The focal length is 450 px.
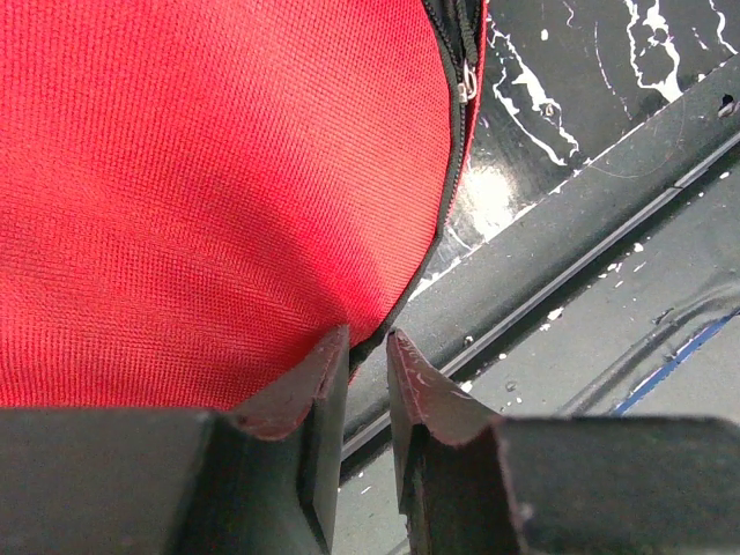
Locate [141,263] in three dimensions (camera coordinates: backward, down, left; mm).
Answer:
(-116, -5, 60)

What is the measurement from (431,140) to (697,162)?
0.167 m

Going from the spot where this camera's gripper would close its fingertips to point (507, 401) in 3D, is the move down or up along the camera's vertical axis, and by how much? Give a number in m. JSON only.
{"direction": "down", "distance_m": 0.031}

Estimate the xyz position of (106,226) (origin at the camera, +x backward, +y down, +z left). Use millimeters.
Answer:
(-112, -14, 66)

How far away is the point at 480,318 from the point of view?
0.197 m

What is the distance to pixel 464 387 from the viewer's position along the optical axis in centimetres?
18.1

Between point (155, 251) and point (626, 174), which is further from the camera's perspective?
point (626, 174)

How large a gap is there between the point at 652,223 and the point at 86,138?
21.9cm

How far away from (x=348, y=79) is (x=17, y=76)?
77 millimetres

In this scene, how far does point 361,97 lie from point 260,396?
0.274ft

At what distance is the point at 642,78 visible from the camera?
0.615 feet

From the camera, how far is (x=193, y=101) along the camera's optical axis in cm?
11.0

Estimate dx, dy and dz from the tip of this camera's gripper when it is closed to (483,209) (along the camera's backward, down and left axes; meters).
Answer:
(-0.026, -0.047, -0.046)

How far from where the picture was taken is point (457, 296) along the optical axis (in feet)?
0.636

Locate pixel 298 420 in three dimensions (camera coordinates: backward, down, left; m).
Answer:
(-0.074, 0.023, 0.012)

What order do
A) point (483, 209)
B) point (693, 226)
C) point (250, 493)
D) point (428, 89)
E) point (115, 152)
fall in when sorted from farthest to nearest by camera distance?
point (693, 226), point (483, 209), point (428, 89), point (115, 152), point (250, 493)

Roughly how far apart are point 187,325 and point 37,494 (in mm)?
96

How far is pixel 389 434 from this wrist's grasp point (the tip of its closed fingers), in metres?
0.052

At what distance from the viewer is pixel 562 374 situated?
0.638ft

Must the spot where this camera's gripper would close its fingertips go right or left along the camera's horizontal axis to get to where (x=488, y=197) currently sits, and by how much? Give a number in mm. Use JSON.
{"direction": "right", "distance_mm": 47}

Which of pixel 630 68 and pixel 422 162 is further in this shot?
pixel 630 68

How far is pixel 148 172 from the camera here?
112mm

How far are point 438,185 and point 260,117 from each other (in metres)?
0.059

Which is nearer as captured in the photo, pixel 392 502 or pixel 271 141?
pixel 271 141

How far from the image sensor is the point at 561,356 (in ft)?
0.634

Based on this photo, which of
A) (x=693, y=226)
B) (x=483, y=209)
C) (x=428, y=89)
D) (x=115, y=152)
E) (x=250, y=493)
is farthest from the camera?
(x=693, y=226)

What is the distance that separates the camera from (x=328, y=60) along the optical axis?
11.8cm
